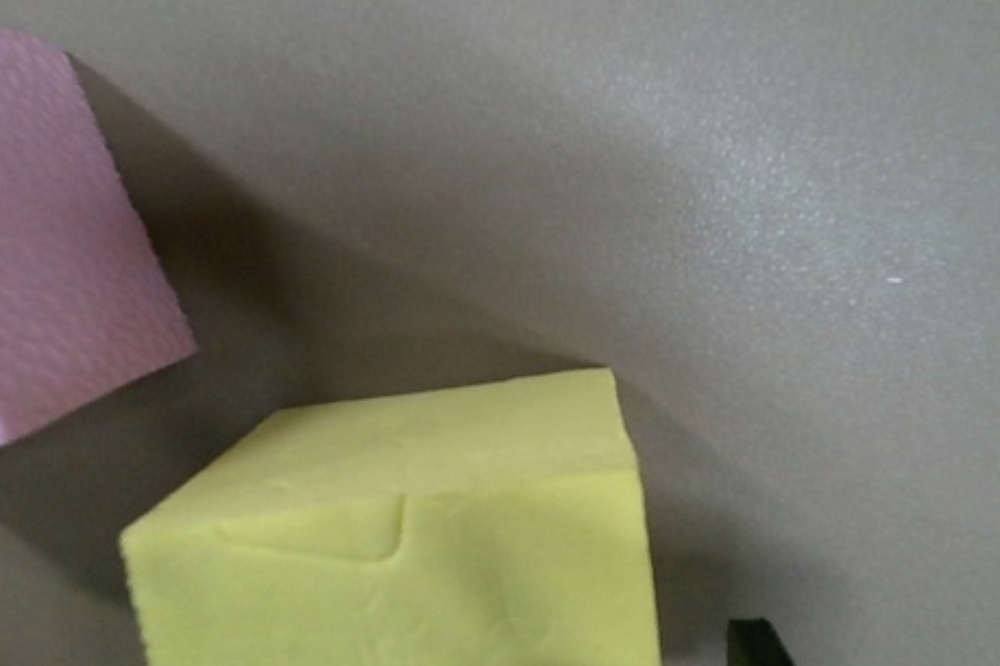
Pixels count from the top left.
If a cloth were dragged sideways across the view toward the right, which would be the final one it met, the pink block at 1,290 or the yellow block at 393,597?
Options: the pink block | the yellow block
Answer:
the yellow block
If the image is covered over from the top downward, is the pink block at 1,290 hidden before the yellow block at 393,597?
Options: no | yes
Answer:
yes
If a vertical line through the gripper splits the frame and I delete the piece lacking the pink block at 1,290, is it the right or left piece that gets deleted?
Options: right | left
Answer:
right
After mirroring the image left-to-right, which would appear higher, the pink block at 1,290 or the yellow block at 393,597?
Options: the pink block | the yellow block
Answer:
the pink block
